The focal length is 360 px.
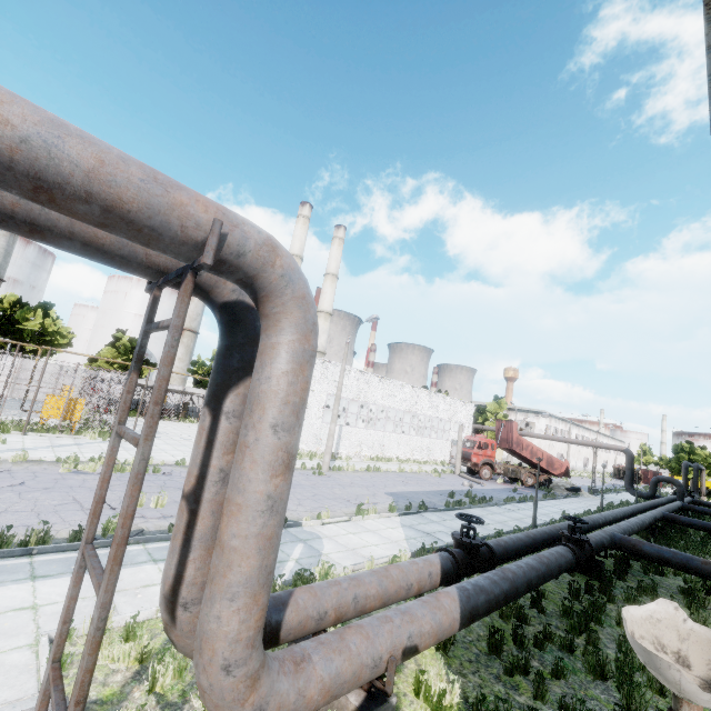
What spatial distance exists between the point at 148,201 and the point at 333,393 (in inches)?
1114

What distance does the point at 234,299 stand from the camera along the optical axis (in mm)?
4062

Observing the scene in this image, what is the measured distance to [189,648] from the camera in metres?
3.76

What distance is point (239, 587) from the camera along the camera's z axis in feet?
9.94

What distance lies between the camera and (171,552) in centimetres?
381

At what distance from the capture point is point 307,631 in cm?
475

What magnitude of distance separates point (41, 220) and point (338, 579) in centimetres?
575

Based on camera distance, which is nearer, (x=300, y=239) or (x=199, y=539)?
(x=199, y=539)

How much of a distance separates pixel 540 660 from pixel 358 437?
26.2 meters

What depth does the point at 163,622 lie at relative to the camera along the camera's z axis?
12.3 feet

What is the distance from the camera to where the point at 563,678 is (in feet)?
20.0

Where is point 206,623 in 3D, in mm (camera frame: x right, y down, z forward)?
(-1270, 2280, 3021)

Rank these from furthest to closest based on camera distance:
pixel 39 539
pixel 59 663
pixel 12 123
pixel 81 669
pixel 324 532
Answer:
1. pixel 324 532
2. pixel 39 539
3. pixel 59 663
4. pixel 81 669
5. pixel 12 123

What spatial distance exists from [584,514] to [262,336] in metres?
25.2

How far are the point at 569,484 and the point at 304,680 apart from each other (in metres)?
38.6

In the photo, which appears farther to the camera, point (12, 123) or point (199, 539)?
point (199, 539)

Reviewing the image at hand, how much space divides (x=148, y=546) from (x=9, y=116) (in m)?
9.08

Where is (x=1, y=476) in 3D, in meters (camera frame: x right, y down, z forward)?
(-11.34, 3.86, 11.39)

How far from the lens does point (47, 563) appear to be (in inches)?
271

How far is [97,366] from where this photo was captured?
3856 centimetres

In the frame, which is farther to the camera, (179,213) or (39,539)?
(39,539)

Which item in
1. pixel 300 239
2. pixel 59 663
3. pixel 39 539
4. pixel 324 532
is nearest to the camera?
pixel 59 663

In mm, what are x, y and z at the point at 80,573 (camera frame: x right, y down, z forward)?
(-2530, 2009, 3271)
